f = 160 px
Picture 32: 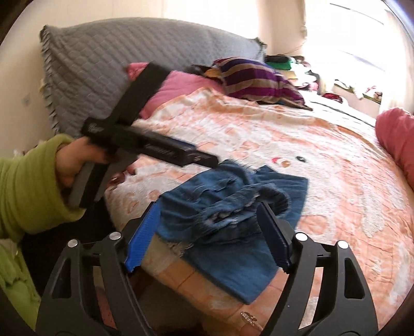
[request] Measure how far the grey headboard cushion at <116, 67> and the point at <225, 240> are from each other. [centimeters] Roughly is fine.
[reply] 79 centimetres
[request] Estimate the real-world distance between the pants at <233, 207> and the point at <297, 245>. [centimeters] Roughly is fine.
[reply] 13 centimetres
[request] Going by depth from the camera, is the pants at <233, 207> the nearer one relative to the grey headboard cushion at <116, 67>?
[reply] yes
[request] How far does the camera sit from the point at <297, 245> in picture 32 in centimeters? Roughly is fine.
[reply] 7 centimetres
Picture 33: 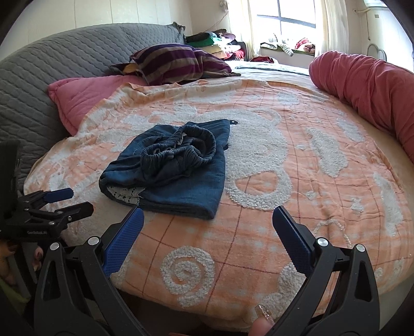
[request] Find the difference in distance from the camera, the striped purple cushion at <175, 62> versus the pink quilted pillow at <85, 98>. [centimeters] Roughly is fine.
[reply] 20 centimetres
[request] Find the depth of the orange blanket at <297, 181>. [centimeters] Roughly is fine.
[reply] 22 centimetres
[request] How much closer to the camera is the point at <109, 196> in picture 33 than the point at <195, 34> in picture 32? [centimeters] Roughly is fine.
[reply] 58 centimetres
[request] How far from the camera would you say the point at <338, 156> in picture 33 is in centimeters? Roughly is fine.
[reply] 25 centimetres
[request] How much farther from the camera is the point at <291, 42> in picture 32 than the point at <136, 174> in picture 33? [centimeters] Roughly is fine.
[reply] 160 centimetres
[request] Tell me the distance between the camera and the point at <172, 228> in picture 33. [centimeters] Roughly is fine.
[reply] 19 centimetres
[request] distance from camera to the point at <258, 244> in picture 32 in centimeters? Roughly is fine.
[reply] 19 centimetres
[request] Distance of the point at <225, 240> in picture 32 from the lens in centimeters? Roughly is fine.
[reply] 19 centimetres
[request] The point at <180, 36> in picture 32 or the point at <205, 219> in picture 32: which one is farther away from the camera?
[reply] the point at <180, 36> in picture 32
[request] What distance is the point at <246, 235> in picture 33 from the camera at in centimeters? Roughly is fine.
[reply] 17 centimetres
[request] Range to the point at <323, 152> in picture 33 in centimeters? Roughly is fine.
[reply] 27 centimetres
